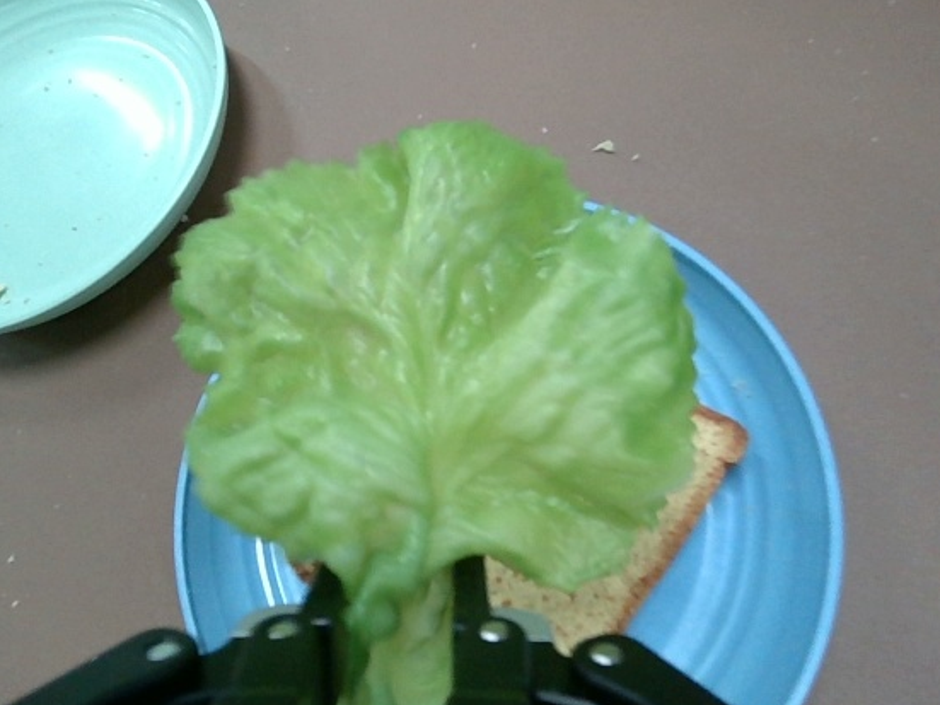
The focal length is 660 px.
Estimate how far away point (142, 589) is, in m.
0.23
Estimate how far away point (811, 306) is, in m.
0.23
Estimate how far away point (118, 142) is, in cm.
30.5
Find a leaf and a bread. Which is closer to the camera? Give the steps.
Leaf: pixel (430, 359), depth: about 13.0 cm
Bread: pixel (652, 555), depth: about 19.4 cm
Compare the depths: 13.0 < 19.4
Answer: leaf
